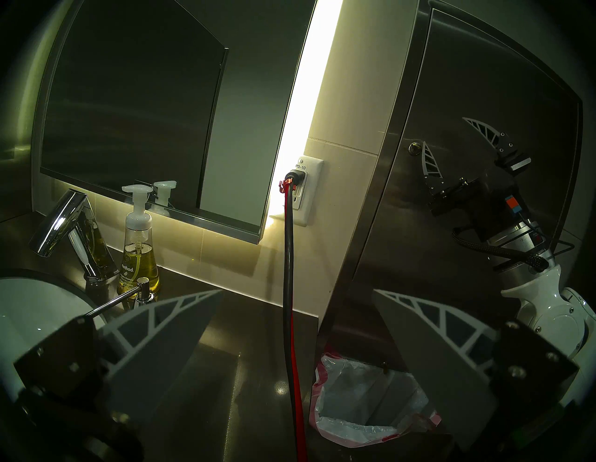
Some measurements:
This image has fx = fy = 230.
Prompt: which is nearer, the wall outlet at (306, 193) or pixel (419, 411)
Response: The wall outlet at (306, 193).

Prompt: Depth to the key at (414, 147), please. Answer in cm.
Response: Approx. 34.9 centimeters.

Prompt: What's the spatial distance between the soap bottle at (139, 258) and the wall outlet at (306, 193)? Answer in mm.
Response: Approx. 320 millimeters.

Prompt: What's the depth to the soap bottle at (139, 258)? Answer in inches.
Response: Approx. 14.7 inches.

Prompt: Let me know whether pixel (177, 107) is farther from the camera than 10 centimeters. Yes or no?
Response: Yes.

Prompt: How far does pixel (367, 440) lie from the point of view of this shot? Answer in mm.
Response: Approx. 391 millimeters.

